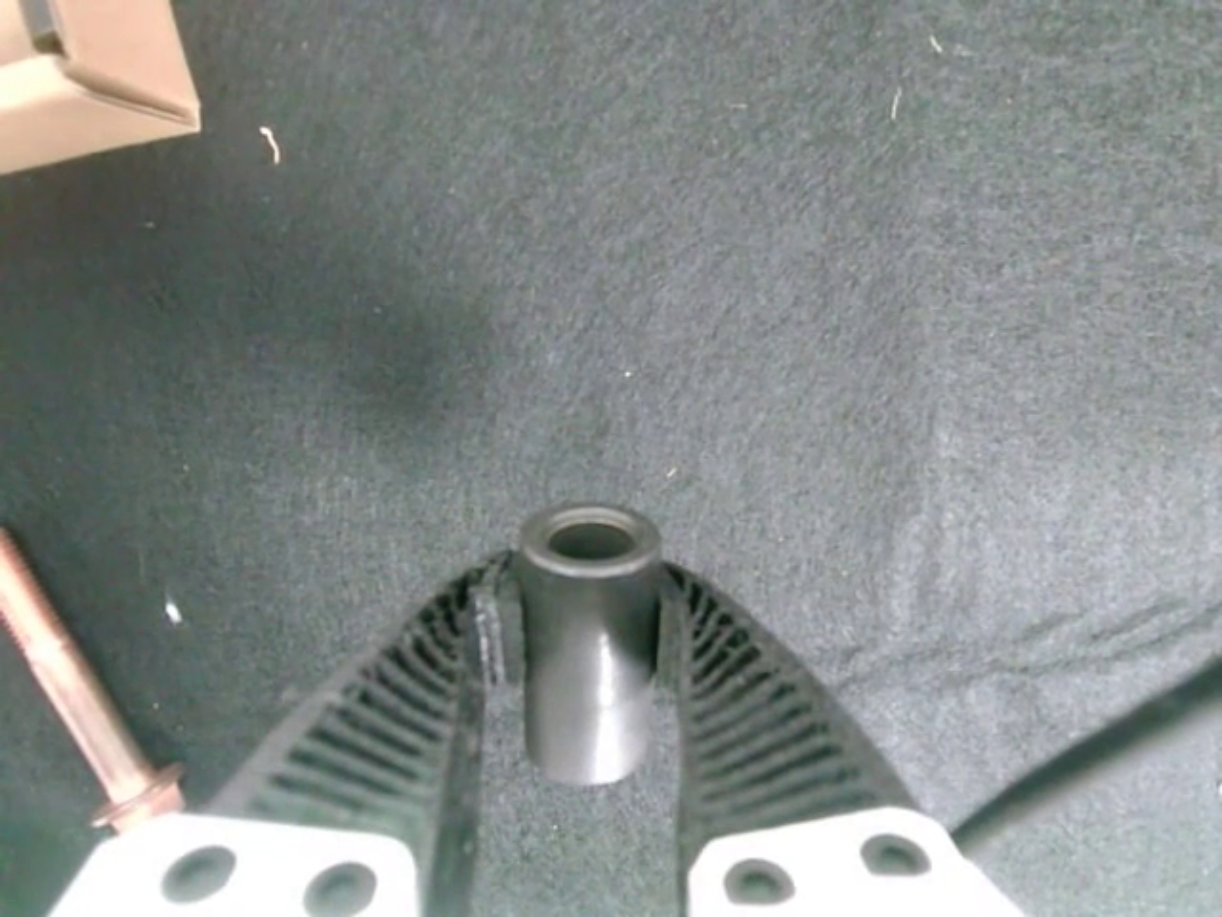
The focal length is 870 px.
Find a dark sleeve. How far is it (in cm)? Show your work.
Position in the image: (587, 660)
Endpoints: (589, 507), (589, 784)
Span in the image = 784 - 507 = 277 px
Real span ~ 4.1 cm
Depth = focal length * real span / span in the image = 870 * 4.1 / 277 = 12.9 cm
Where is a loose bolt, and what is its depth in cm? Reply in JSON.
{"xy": [77, 705], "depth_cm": 20.1}
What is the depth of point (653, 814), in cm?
20.6
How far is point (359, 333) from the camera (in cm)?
19.2
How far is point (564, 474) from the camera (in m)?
0.195
